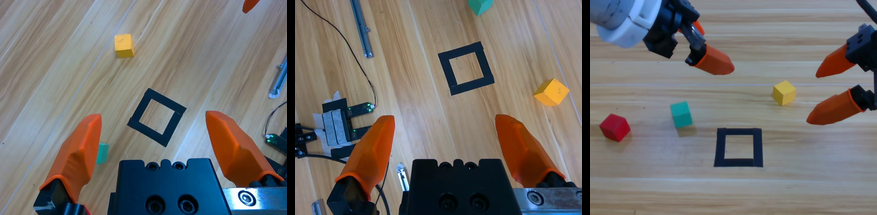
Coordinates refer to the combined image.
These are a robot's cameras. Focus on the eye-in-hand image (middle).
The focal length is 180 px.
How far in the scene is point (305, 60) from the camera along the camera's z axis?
1.315 feet

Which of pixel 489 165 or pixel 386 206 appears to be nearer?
pixel 489 165

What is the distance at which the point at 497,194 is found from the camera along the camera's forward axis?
0.068 metres

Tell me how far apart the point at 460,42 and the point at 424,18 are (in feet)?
0.338

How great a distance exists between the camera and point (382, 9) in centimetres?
41.1

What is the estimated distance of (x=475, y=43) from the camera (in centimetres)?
40.4

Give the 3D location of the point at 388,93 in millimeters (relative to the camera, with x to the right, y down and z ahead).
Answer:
(-112, -40, 394)

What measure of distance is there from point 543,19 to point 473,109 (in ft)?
0.898

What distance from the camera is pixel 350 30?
40.7cm

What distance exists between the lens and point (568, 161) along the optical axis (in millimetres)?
378

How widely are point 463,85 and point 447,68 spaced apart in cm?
5.3

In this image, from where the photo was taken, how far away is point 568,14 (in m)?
0.408

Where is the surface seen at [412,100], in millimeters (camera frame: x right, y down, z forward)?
(-58, -24, 393)

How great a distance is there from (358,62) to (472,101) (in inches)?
10.75

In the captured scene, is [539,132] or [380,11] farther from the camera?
[380,11]

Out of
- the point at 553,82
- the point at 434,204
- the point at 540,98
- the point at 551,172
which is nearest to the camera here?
the point at 434,204

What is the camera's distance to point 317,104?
15.42 inches

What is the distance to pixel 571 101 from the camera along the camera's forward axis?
39.0 centimetres

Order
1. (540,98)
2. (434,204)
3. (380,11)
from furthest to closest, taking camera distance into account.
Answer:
(380,11), (540,98), (434,204)

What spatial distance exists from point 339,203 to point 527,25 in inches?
18.90

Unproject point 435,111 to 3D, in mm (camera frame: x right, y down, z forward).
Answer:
(-6, 1, 390)

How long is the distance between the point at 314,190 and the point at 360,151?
38.6 centimetres

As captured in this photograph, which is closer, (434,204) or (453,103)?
(434,204)
